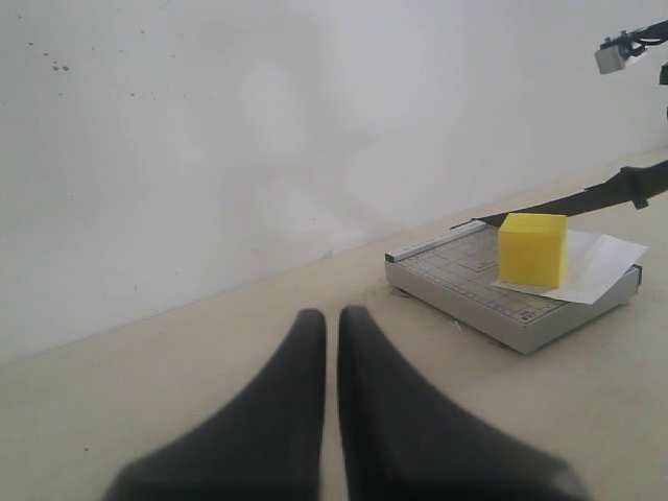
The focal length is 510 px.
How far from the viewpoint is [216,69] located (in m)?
0.659

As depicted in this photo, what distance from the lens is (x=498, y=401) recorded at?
44.2 cm

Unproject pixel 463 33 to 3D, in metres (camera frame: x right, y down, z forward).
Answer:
(0.206, -0.303, 0.808)

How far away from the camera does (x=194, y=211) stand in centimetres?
69.8

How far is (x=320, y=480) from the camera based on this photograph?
390 mm

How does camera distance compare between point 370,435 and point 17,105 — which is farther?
point 17,105

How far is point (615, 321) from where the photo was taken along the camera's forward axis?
1.731 ft

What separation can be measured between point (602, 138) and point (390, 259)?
24.32 inches

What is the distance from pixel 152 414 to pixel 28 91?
14.95 inches

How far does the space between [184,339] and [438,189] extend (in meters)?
0.480

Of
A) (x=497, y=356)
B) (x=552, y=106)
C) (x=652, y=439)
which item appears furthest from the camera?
(x=552, y=106)

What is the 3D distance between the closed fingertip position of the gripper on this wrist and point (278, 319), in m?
0.532

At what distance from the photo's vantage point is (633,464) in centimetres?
36.2

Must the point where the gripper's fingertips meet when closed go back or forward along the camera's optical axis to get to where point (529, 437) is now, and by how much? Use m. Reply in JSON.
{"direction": "forward", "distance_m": 0.280}

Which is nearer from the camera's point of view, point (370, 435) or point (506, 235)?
point (370, 435)

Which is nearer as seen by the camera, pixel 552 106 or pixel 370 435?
pixel 370 435

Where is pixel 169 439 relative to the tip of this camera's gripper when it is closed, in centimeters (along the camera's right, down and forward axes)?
(-14.6, 15.6, 34.1)

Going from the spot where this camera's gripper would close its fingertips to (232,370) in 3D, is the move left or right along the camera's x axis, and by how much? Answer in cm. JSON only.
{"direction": "left", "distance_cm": 10.8}

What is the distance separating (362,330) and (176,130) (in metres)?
0.611

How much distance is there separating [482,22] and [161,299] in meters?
0.643

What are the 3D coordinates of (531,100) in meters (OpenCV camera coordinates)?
(0.350, -0.224, 0.908)

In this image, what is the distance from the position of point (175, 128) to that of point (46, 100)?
0.144 m

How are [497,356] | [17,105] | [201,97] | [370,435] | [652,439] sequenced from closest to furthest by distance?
[370,435] < [652,439] < [497,356] < [17,105] < [201,97]

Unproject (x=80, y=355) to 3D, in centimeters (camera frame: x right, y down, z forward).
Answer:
(-30.8, 15.6, 63.7)

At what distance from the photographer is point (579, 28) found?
909mm

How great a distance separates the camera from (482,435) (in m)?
0.065

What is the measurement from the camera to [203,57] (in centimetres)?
64.8
